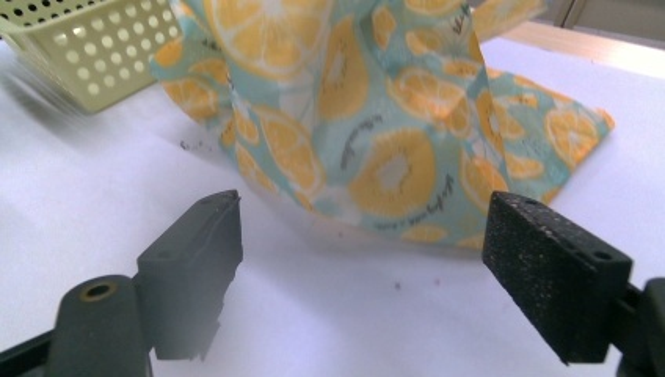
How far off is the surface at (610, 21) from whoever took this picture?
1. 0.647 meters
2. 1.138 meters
2.
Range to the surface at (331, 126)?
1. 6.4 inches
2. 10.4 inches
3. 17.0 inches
1.
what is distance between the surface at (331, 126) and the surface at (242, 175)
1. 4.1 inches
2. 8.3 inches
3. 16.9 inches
1.
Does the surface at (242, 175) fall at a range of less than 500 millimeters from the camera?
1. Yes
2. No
1.
